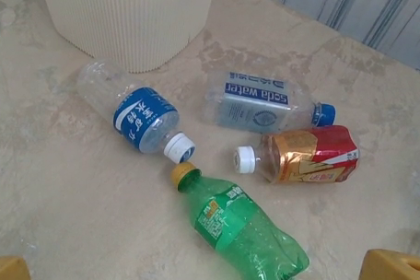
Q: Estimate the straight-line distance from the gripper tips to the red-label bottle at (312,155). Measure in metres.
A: 0.318 metres
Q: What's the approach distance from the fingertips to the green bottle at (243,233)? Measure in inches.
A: 7.3 inches
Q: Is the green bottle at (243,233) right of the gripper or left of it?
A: Right
